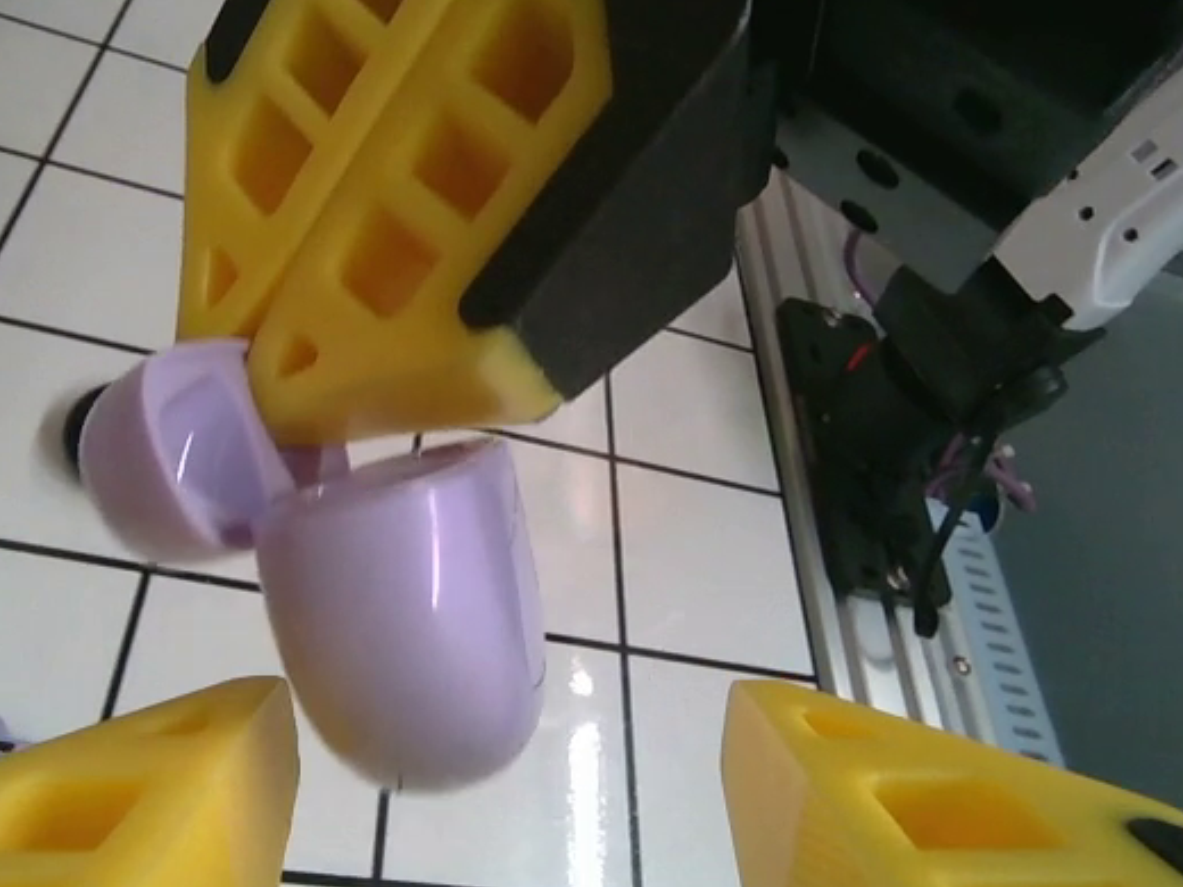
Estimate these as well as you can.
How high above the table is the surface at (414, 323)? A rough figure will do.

Around 0.27 m

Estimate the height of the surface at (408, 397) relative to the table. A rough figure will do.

Around 0.26 m

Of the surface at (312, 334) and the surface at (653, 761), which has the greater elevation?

The surface at (312, 334)

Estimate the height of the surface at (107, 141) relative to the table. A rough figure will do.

Around 0.00 m

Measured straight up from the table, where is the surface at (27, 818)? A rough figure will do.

Around 0.26 m

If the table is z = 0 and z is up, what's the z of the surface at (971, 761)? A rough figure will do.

Around 0.28 m

